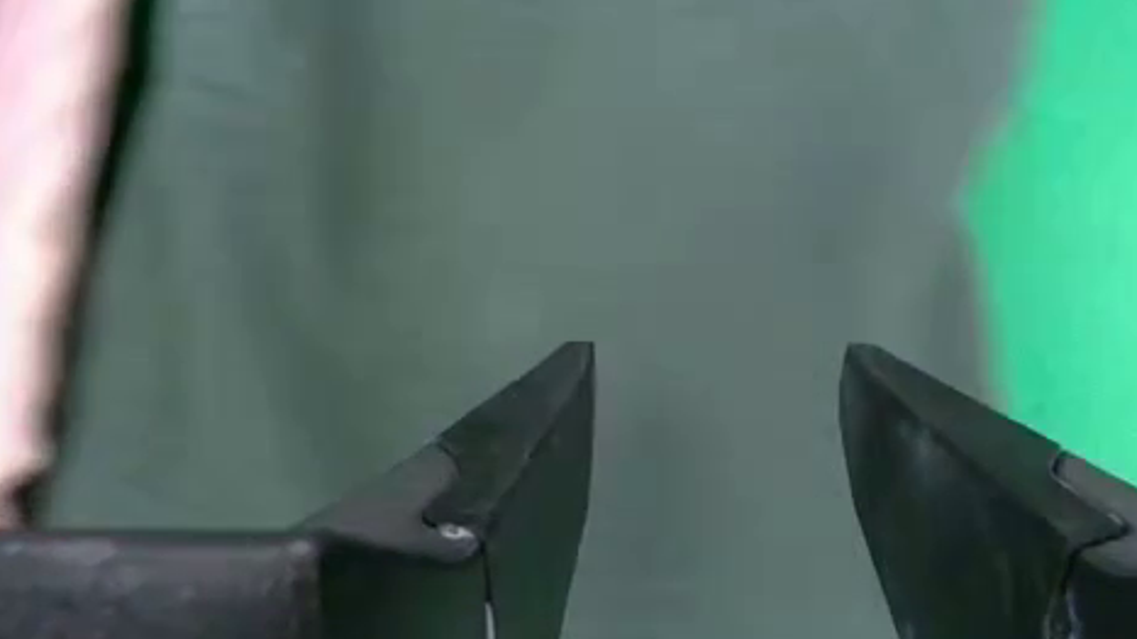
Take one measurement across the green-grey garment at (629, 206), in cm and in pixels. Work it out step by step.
True span ≈ 21.9 cm
Edges: (142, 120), (963, 266)
Span in pixels = √((963 − 142)² + (266 − 120)²) = 834 px
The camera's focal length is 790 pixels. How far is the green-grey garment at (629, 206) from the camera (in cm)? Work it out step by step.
Depth = focal length × true span / span in pixels = 790 × 21.9 / 834 = 20.7 cm
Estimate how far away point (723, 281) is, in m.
0.197
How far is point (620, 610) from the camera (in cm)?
17.1
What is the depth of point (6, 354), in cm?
14.7
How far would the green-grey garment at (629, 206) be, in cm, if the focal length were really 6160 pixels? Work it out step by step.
Depth = focal length × true span / span in pixels = 6160 × 21.9 / 834 = 161.8 cm
